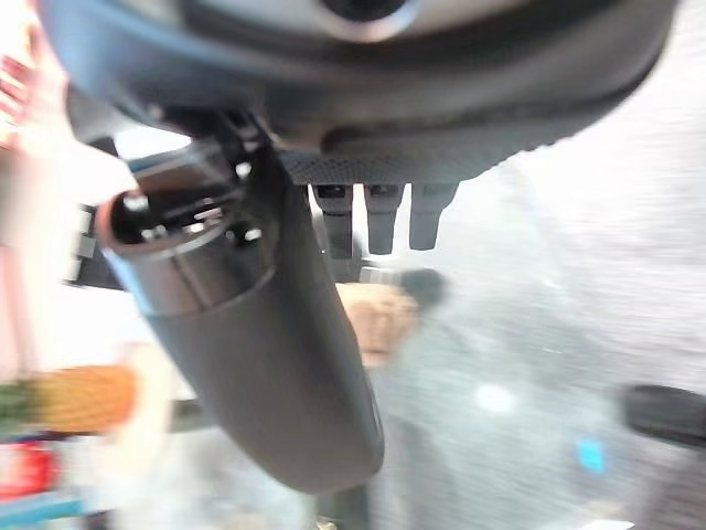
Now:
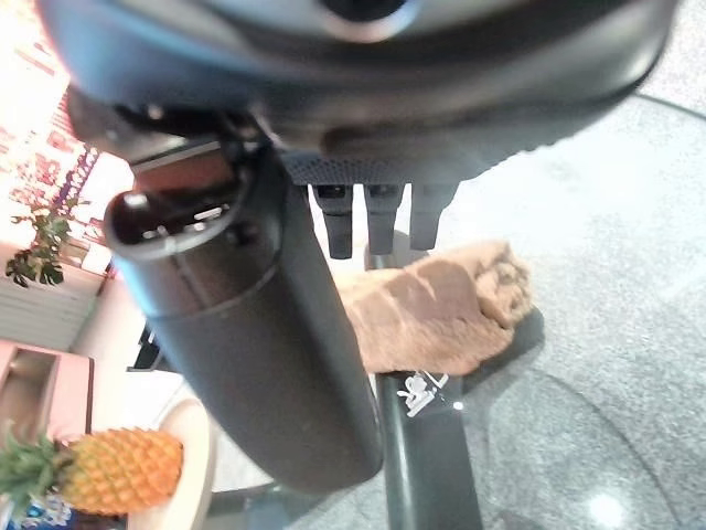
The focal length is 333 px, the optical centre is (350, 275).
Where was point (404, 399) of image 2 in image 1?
hidden
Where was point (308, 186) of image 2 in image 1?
on the gripper
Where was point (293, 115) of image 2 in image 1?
on the gripper
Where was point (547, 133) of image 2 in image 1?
on the gripper
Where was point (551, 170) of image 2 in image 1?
hidden
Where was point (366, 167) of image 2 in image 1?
on the gripper
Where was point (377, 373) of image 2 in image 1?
hidden
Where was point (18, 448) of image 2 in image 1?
out of view
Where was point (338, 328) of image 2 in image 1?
on the gripper
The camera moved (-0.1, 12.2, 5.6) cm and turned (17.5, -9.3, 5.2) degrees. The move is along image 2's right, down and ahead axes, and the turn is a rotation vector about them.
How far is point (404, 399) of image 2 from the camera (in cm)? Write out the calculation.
Same point in image 1: hidden, so can't triangulate
Depth by eye ≈ 27.3 cm
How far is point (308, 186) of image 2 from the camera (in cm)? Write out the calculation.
Same point in image 1: it moves with the camera, so can't triangulate
Depth by eye ≈ 8.0 cm
